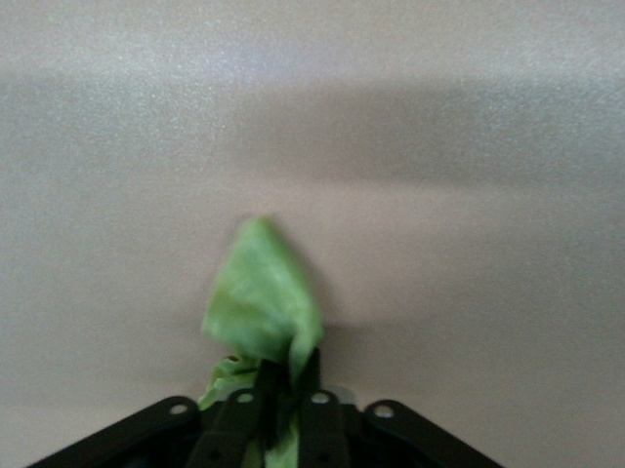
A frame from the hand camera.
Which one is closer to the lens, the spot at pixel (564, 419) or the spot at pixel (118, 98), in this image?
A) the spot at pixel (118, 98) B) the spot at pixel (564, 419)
A)
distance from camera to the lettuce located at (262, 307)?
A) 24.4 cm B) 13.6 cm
B)
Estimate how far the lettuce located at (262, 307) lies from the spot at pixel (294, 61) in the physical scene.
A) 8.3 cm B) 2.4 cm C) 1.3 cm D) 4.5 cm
A)
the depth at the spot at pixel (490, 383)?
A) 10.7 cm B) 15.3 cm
B)
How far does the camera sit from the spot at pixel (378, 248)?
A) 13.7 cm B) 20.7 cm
A)
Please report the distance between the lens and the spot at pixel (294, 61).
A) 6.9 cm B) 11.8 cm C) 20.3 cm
B)
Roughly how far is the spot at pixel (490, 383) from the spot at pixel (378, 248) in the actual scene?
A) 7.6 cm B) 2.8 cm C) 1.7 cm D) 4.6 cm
A)
